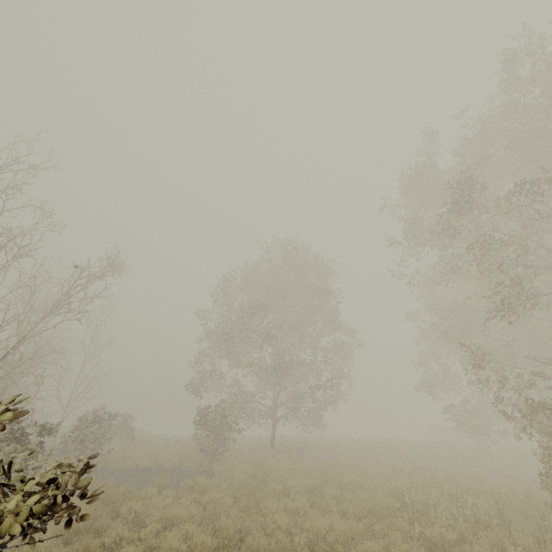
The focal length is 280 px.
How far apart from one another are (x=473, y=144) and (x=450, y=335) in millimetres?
9342

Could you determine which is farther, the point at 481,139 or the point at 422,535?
the point at 481,139

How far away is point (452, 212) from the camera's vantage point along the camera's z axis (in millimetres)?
9539

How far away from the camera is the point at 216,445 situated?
15.3 m

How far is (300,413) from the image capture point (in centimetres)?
2255

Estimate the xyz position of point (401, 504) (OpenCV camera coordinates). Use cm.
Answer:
(407, 740, 895)

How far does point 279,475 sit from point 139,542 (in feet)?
19.9

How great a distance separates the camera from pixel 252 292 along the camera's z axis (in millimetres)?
21984

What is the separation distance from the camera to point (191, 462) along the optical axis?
15367mm

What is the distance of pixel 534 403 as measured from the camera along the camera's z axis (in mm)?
8375

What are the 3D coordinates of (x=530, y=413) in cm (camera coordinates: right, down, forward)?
(779, 421, 844)

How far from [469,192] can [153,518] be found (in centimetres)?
1390

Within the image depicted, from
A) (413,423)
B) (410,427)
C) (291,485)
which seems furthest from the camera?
(413,423)

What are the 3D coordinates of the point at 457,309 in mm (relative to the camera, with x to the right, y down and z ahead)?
(10227, 1870, 15547)

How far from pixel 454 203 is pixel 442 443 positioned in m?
23.9

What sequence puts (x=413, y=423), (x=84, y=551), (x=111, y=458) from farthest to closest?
1. (x=413, y=423)
2. (x=111, y=458)
3. (x=84, y=551)

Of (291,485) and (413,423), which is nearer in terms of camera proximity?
(291,485)

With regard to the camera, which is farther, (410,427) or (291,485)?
(410,427)

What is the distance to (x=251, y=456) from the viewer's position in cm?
1638

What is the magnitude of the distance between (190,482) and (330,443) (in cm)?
1446

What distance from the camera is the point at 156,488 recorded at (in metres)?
9.41

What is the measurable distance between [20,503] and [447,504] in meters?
11.4
